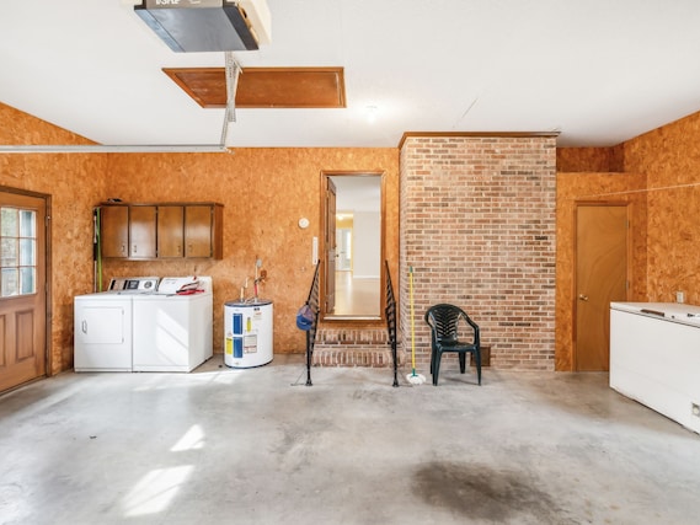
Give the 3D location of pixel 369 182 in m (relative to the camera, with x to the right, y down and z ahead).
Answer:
(0.44, -1.80, 8.58)

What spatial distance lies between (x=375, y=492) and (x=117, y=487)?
1.64 metres

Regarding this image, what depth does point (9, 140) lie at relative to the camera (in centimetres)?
399

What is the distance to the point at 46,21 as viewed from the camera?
2.58 m

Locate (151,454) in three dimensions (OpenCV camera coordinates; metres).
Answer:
(-1.47, 1.42, 2.84)

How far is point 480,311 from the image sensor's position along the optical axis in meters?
4.81

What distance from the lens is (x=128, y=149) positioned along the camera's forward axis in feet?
9.05

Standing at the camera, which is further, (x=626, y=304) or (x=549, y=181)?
(x=549, y=181)

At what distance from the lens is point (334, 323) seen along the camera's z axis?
5526 mm

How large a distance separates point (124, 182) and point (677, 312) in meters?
6.79

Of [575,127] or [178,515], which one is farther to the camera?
[575,127]

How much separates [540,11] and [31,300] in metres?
5.56

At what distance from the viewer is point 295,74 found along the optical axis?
3.29m

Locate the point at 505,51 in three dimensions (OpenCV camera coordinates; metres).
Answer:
(1.17, -1.60, 2.88)

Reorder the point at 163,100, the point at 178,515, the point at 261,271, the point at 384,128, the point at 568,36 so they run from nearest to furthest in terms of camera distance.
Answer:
the point at 178,515
the point at 568,36
the point at 163,100
the point at 384,128
the point at 261,271

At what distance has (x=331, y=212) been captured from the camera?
245 inches

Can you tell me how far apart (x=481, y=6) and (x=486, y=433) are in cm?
313

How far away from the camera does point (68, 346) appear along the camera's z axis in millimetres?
4893

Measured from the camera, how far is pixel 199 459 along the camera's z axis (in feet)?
9.10

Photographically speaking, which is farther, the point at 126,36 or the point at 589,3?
the point at 126,36

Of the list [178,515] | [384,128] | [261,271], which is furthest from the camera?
[261,271]

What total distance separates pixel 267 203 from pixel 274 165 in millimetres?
561

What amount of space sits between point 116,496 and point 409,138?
446 cm
